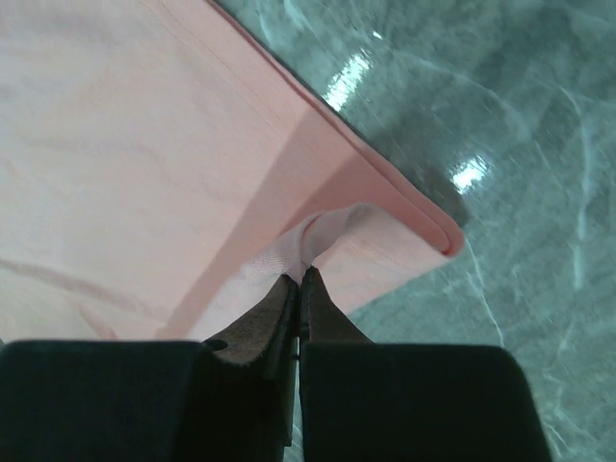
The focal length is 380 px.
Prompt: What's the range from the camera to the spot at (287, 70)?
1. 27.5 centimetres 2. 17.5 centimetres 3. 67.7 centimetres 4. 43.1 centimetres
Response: 2

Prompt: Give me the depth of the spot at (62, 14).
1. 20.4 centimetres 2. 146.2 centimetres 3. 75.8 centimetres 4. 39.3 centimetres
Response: 1

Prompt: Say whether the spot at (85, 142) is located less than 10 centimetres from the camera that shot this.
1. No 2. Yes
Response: 1

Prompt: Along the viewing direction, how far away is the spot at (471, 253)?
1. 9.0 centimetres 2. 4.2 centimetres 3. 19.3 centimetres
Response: 3

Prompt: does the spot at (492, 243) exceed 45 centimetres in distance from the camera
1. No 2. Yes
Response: 1

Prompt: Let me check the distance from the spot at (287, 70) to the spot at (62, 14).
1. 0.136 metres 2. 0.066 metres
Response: 1

